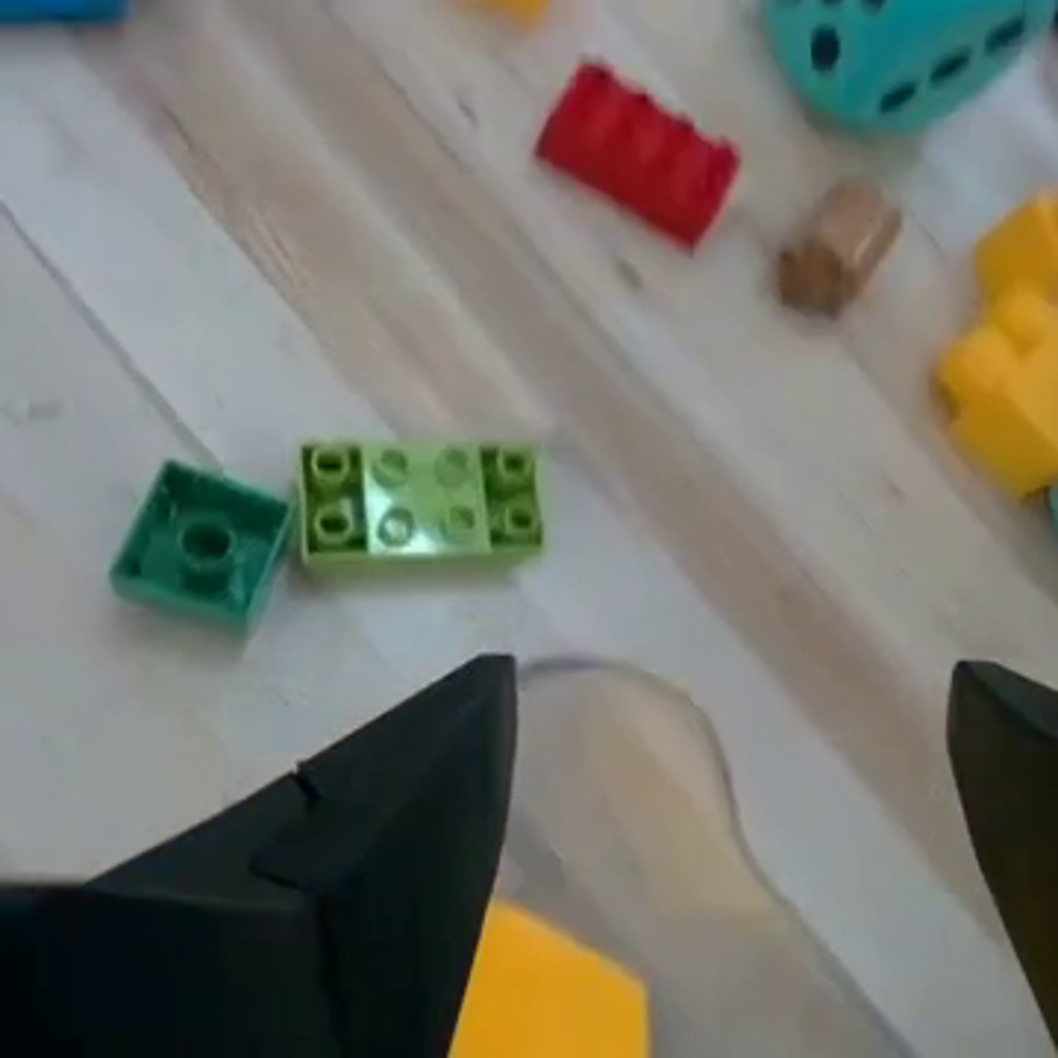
Tell me how wide the green brick located at (198,556) is. Give it in cm.
3.3cm
please estimate depth for the yellow brick located at (551,1000)
Give it in cm.
21.0cm
I want to know how far the green brick located at (198,556) is from the camera. Give it in cm.
22.7cm
